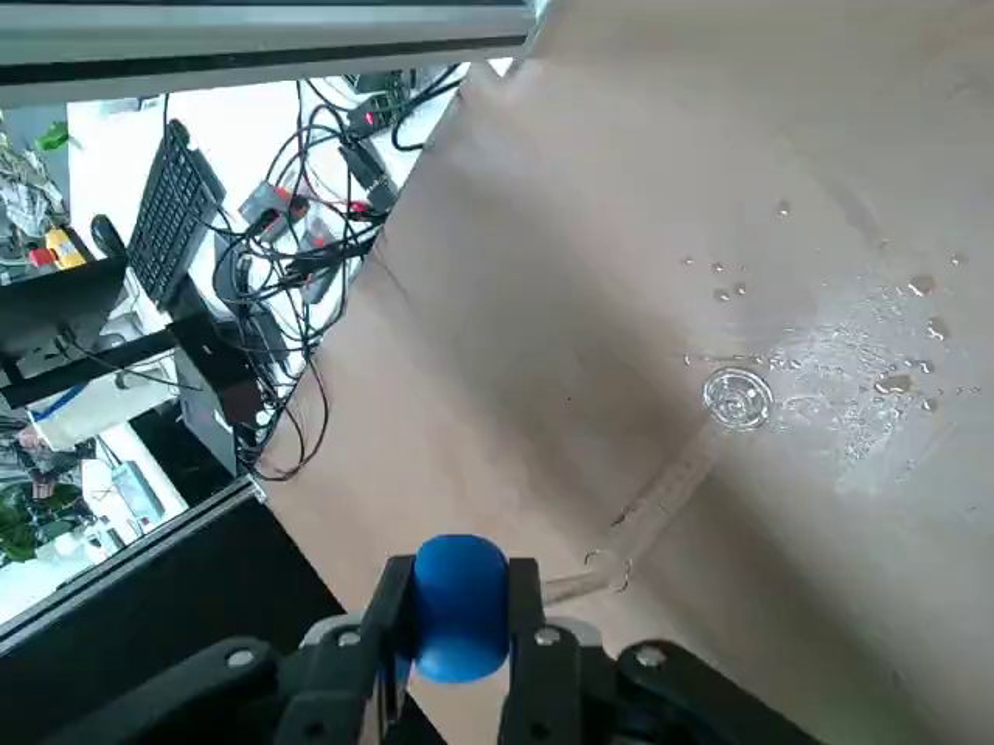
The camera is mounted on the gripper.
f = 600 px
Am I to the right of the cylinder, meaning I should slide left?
No

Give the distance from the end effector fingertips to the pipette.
26 millimeters from the fingertips.

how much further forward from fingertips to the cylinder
Approximately 375 millimeters.

